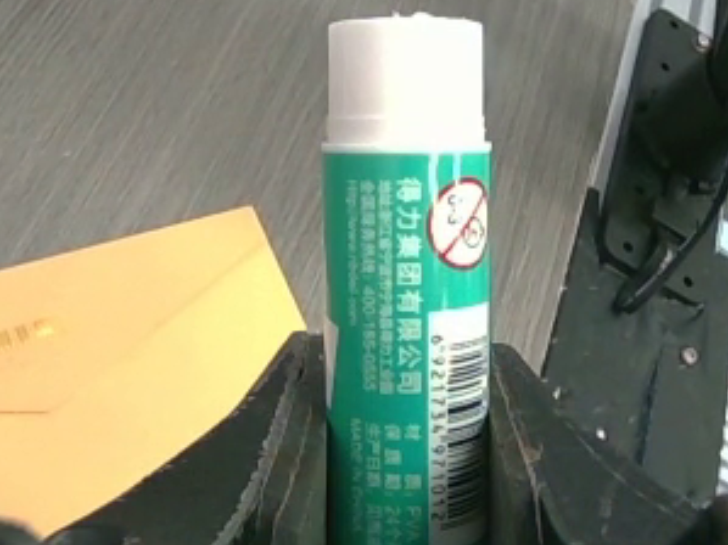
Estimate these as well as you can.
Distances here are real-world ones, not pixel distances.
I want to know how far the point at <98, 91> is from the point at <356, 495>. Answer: Roughly 0.343 m
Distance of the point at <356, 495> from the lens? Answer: Roughly 0.110 m
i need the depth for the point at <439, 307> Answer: Roughly 0.104 m
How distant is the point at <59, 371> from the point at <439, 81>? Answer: Roughly 0.292 m
